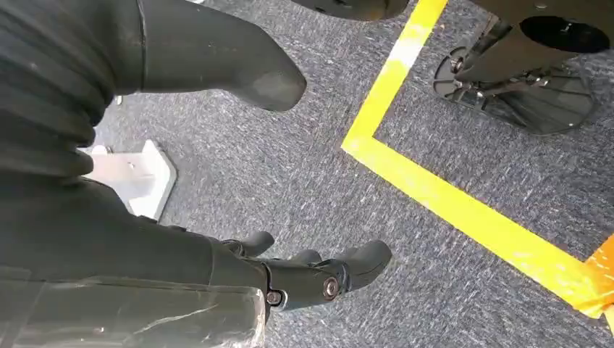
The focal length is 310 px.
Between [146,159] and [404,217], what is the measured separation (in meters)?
1.052

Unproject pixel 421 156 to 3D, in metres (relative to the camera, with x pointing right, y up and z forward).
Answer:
(0.220, 0.039, 0.607)

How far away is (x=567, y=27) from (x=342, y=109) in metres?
0.551

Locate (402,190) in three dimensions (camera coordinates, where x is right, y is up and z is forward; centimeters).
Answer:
(18.8, -2.7, 62.4)

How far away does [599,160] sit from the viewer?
1.452 ft

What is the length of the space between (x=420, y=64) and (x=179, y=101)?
93.3cm

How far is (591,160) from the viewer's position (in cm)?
44.7

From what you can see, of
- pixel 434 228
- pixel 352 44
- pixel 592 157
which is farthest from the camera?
pixel 352 44

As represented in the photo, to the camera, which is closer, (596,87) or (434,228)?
(596,87)

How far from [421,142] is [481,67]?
273 mm

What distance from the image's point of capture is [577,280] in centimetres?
44.6

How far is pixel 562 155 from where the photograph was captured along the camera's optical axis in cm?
46.9

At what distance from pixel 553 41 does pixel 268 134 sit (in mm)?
727

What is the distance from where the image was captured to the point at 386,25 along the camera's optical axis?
682mm

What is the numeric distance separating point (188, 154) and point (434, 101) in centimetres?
85.1

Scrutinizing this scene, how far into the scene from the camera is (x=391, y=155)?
646 millimetres

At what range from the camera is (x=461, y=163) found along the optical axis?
55.9cm

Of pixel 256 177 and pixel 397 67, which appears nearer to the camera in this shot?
pixel 397 67

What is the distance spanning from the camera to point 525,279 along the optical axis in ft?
1.588

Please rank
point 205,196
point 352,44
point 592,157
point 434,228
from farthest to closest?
point 205,196 → point 352,44 → point 434,228 → point 592,157

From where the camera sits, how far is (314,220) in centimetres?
75.1

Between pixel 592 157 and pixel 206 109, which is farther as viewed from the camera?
pixel 206 109

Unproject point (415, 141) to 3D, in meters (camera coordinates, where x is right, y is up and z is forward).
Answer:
(0.212, 0.070, 0.617)
